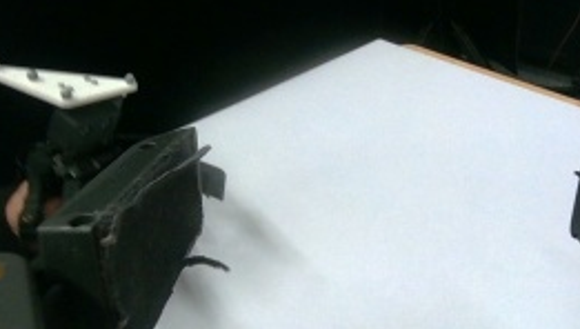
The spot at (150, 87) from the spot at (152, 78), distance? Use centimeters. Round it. Just about 2 cm.
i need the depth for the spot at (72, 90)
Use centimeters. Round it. Estimated at 35 cm.
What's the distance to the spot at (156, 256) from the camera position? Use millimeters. Its depth is about 80 mm.
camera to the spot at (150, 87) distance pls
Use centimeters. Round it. Around 123 cm.
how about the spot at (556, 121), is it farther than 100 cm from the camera no
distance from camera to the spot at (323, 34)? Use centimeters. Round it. The depth is 149 cm.
